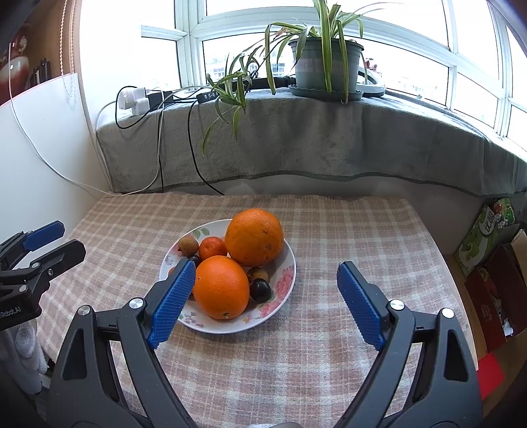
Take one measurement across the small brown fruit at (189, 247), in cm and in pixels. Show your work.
Real size ≈ 2.9 cm
Edges: (181, 237), (194, 254)
Size in the image = √((194 − 181)² + (254 − 237)²) = 21 px
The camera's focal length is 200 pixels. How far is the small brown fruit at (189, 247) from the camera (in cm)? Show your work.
Depth = focal length × real size / size in the image = 200 × 2.9 / 21 = 27.6 cm
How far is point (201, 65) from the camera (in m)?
0.904
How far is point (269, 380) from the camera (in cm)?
15.4
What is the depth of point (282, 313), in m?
0.220
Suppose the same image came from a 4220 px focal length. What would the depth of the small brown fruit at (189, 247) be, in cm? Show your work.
Depth = focal length × real size / size in the image = 4220 × 2.9 / 21 = 582.8 cm
